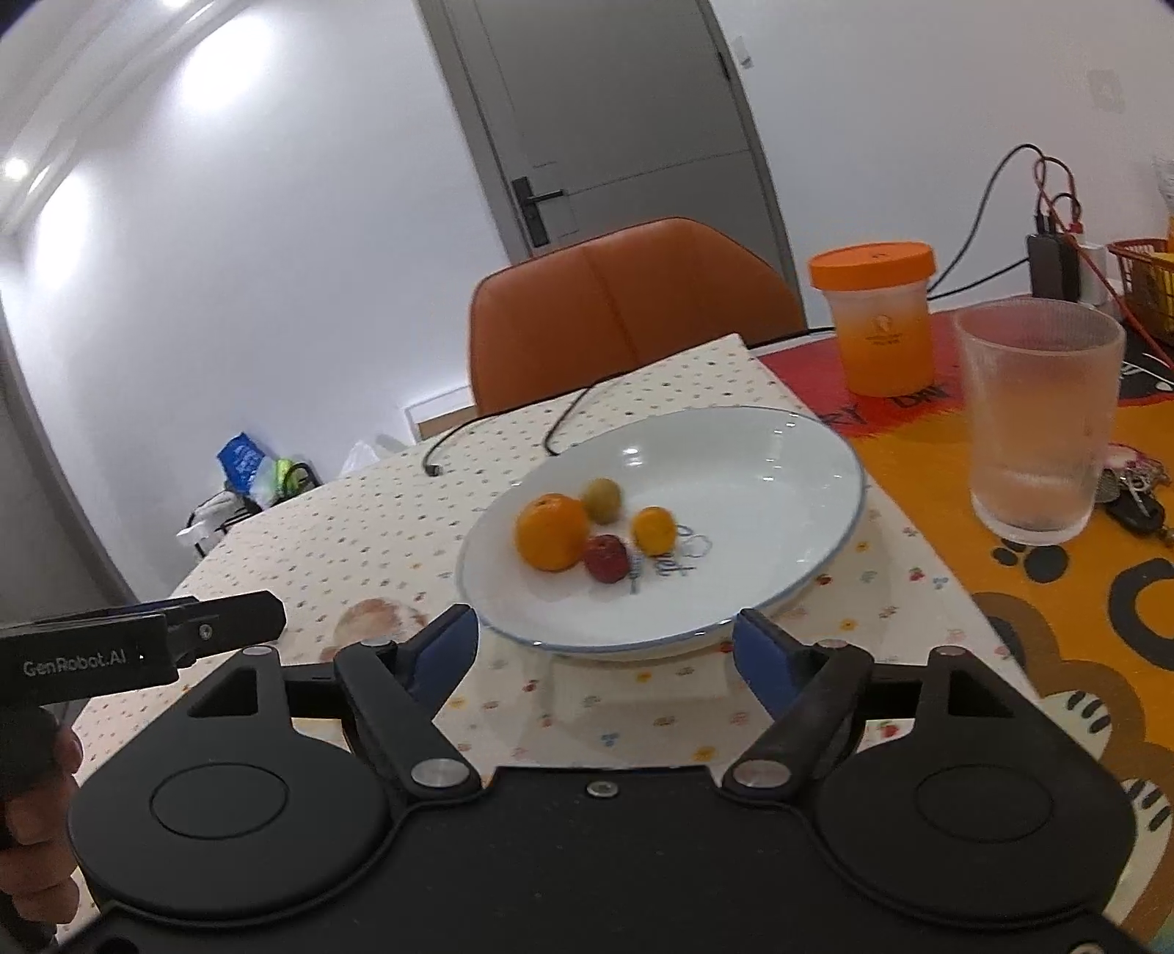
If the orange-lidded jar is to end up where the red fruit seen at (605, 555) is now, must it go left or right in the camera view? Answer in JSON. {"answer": "left"}
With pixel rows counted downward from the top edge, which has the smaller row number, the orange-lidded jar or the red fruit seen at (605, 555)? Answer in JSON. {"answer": "the orange-lidded jar"}
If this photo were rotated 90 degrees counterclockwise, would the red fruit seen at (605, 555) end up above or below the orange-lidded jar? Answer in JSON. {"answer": "below"}
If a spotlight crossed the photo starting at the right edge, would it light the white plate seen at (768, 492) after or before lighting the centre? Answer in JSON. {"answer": "before"}
